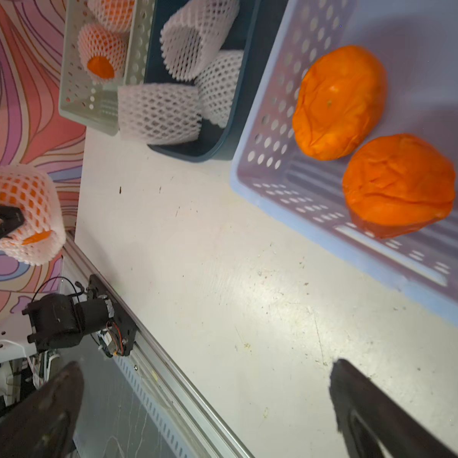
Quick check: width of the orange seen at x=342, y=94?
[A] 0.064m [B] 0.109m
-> [A] 0.064m
